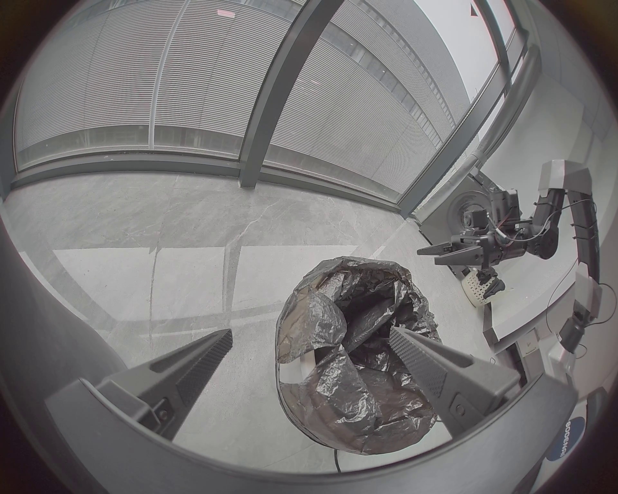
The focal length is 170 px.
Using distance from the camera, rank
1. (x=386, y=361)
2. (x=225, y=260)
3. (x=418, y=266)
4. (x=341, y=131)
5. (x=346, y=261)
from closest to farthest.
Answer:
(x=346, y=261) < (x=386, y=361) < (x=225, y=260) < (x=341, y=131) < (x=418, y=266)

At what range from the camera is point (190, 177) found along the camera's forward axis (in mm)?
552

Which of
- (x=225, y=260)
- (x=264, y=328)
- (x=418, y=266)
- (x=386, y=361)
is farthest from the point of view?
(x=418, y=266)

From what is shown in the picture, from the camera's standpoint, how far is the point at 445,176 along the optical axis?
4.104ft

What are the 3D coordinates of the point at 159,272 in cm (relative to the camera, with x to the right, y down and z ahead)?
(-34.0, 5.8, 29.7)

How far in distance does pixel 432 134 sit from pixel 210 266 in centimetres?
159.3

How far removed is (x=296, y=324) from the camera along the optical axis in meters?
0.119

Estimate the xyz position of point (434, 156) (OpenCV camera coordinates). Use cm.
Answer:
(111.1, -81.2, 114.3)

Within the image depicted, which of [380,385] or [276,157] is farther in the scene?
[276,157]

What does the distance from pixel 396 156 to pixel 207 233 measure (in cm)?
125.7

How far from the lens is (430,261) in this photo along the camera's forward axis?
110.0 centimetres

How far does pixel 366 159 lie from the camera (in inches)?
38.07

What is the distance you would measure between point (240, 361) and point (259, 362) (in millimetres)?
38

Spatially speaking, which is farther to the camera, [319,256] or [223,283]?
[319,256]

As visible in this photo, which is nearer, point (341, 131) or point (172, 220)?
point (172, 220)

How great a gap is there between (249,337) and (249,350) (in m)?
0.028

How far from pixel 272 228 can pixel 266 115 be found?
40.9 cm

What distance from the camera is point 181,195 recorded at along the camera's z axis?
47.2 centimetres

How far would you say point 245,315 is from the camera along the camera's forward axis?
1.115 feet

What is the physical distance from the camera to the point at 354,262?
0.192 meters

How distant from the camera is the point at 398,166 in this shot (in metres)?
1.120

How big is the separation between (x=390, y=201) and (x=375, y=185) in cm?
34.4

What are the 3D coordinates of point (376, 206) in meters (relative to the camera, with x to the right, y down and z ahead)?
(0.557, -0.335, 1.296)
